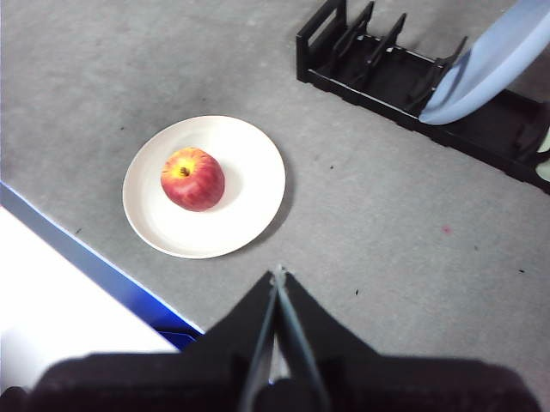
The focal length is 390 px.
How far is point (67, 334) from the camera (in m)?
0.431
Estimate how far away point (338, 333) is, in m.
0.088
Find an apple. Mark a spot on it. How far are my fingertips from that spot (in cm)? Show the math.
Where the fingertips would meet: pixel (281, 279), depth ~ 13.4 cm
Apple: pixel (192, 178), depth ~ 43.3 cm
Forward = object depth - fingertip depth = 43.3 - 13.4 = 29.9 cm
Right of the fingertips ~ -10.0 cm
Down from the fingertips ~ -5.6 cm
Total distance = sqrt(forward**2 + right**2 + down**2) = sqrt(29.9**2 + (-10.0)**2 + (-5.6)**2) = 32.0 cm
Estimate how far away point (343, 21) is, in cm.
57.0
